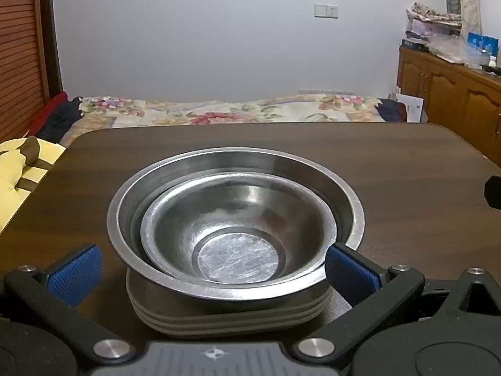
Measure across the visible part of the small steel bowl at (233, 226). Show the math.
Physical size ≈ 14.1 cm
Edge pixels: (140, 238), (333, 217)
Apparent size = sqrt((333 - 140)^2 + (238 - 217)^2) = 194 px
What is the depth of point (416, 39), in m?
1.944
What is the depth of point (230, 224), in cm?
29.0
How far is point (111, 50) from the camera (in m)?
2.182
